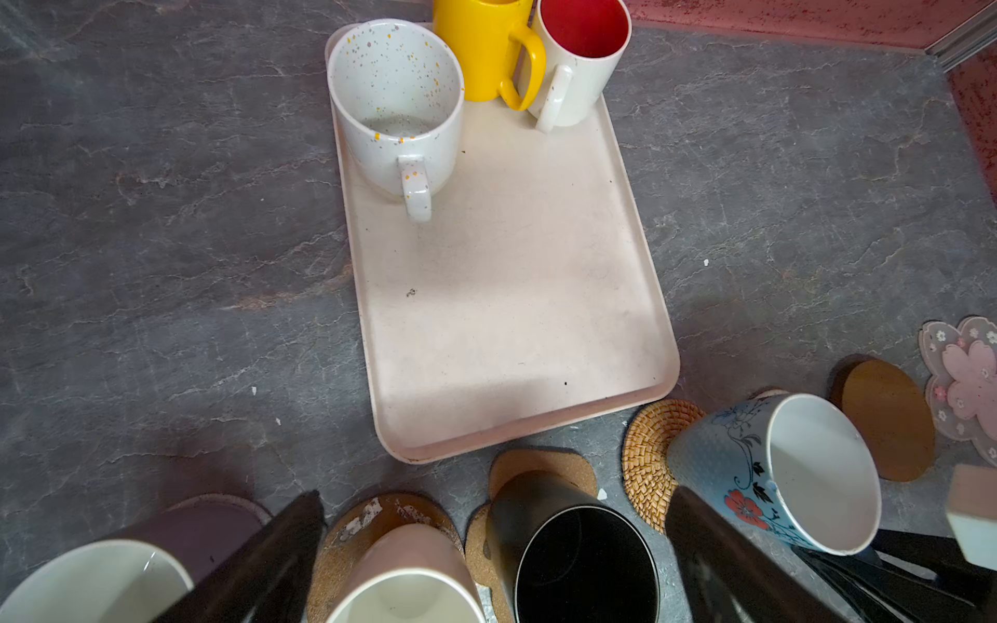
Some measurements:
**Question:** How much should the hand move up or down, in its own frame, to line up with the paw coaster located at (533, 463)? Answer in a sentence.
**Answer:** Move the gripper 14.7 cm down.

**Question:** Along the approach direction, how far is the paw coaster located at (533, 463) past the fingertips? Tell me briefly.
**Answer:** Around 14.2 cm forward.

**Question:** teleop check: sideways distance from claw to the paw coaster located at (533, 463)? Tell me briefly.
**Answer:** Around 3.4 cm to the right.

